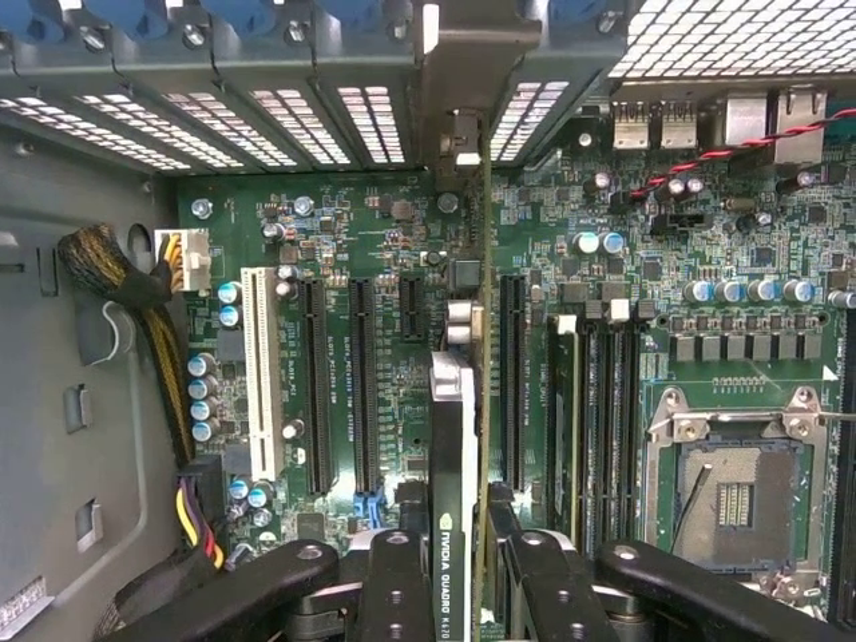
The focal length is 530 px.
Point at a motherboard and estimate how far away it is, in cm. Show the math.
Location: (666, 324)
Edge pixels: (194, 377), (843, 377)
Size in pixels = 843 - 194 = 649 px
Real size ≈ 27.1 cm
Depth = focal length × real size / size in pixels = 530 × 27.1 / 649 = 22.1 cm
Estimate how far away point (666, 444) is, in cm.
22.0
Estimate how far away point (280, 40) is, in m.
0.103
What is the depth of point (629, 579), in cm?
9.0
